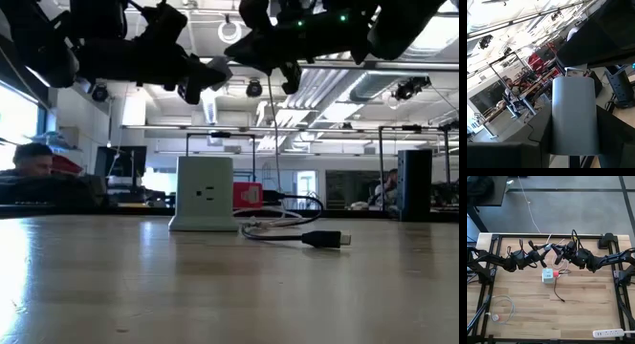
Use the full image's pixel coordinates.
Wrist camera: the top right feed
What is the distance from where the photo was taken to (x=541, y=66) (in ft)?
14.207

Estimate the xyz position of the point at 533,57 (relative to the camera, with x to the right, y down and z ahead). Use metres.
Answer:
(-0.516, -0.788, 4.563)

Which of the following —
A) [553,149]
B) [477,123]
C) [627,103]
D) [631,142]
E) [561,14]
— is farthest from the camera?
[561,14]

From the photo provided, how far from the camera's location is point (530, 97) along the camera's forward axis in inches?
145.63

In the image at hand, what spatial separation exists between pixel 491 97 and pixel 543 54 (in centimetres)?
212.2

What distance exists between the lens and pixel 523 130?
0.224 ft

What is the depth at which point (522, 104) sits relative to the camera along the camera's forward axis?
12.436 feet

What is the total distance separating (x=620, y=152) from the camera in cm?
6.5

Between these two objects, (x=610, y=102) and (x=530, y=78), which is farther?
(x=530, y=78)

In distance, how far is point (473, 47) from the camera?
4.065 meters

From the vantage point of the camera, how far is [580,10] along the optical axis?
5315 mm

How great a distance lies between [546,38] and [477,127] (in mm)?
3538

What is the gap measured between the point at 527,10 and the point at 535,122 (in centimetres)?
482.1

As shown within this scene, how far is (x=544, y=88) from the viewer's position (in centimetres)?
378.2

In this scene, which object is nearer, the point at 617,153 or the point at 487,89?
the point at 617,153

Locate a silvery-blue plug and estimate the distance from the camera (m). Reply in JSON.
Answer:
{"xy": [572, 110], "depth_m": 0.083}

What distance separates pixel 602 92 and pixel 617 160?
9.708ft

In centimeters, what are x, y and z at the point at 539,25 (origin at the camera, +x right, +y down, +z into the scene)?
(-37.9, -197.6, 513.3)
